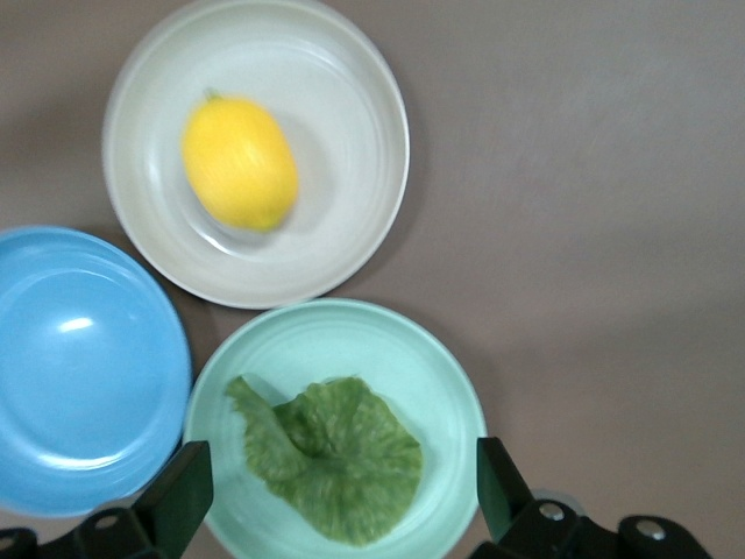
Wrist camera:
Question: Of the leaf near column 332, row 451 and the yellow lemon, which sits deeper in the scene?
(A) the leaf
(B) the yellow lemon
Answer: (A) the leaf

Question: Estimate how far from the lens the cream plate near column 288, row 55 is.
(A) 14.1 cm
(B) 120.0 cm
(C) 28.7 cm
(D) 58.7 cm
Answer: (C) 28.7 cm

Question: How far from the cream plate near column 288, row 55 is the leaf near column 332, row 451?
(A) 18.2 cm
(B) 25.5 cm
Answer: (B) 25.5 cm

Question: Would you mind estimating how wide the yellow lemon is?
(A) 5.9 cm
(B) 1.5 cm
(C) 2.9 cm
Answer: (A) 5.9 cm

